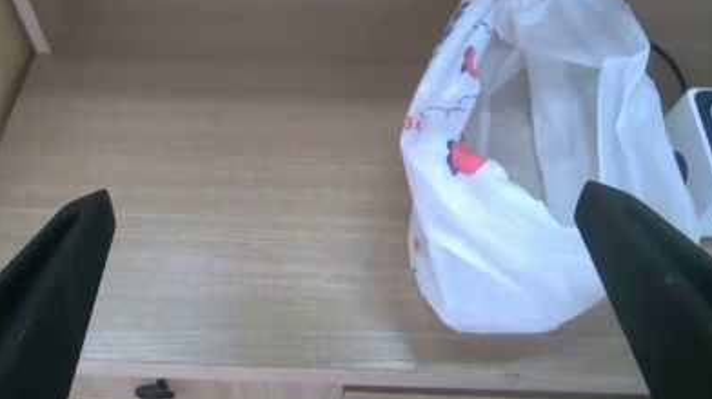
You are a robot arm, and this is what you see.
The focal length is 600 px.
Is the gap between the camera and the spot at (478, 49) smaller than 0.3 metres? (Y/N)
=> N
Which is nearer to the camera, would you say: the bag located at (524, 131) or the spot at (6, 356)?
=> The spot at (6, 356)
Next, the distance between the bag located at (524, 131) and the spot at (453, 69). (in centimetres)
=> 15 centimetres
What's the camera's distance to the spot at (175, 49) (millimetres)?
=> 622 millimetres
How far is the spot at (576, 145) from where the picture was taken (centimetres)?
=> 56 centimetres
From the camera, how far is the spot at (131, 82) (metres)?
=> 0.59 metres
